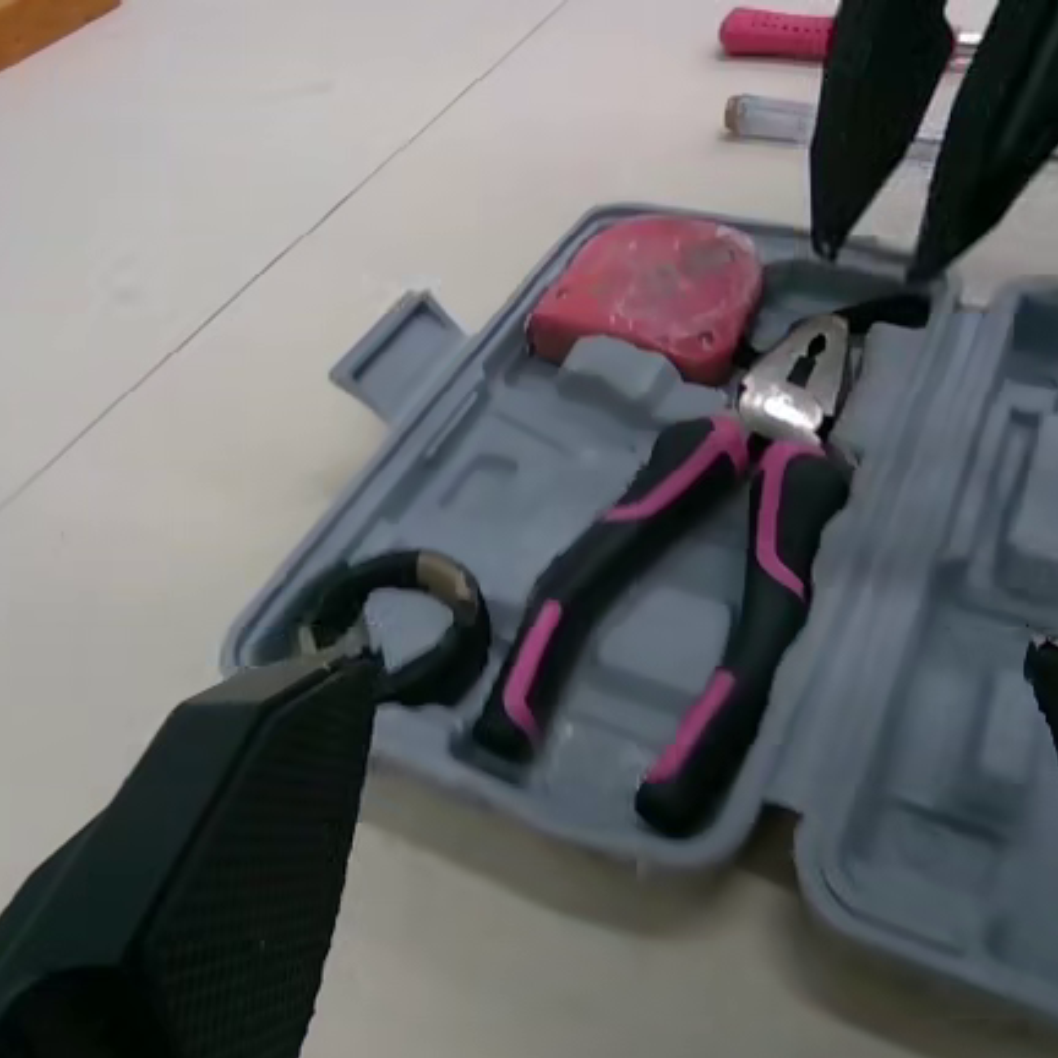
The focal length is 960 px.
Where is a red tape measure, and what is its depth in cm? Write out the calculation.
Position in the image: (645, 282)
Edges: (556, 278), (754, 308)
Size in the image = √((754 − 556)² + (308 − 278)²) = 200 px
Actual size ≈ 5.9 cm
Distance from the camera = focal length × actual size / size in the image = 960 × 5.9 / 200 = 28.3 cm
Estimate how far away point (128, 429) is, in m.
0.295
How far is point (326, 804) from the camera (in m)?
0.085
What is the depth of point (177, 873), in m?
0.060
